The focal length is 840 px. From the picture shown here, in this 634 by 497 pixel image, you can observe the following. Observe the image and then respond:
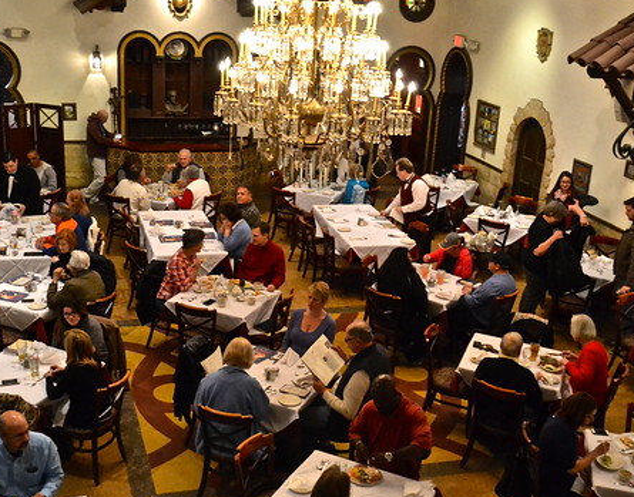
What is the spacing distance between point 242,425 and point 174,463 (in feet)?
4.22

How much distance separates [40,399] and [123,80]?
367 inches

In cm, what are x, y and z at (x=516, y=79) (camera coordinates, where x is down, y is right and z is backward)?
(-281, 331, -1382)

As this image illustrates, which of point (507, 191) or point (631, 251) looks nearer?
point (631, 251)

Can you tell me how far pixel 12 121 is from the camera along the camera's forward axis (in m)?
13.7

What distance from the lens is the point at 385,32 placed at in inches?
623

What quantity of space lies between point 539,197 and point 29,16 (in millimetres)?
8827

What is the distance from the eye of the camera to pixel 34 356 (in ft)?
22.7

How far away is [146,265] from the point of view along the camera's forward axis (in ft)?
32.0

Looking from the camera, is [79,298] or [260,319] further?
[260,319]

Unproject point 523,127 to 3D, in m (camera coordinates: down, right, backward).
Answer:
(-2.01, 3.43, -13.82)

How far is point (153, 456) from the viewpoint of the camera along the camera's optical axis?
724cm

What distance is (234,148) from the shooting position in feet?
48.2

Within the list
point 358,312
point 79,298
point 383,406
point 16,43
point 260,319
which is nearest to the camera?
point 383,406

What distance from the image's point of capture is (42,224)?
34.0 feet

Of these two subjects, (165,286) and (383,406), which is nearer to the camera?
(383,406)

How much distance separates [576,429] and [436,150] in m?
11.3

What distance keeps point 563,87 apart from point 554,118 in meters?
0.50

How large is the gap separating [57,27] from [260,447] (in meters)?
10.6

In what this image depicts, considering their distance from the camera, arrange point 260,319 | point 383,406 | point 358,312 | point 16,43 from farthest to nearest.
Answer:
point 16,43
point 358,312
point 260,319
point 383,406

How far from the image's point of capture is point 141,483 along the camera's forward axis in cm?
687

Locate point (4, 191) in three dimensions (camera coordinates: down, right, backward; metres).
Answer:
(-0.76, -4.14, -11.47)

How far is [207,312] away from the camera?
804 centimetres
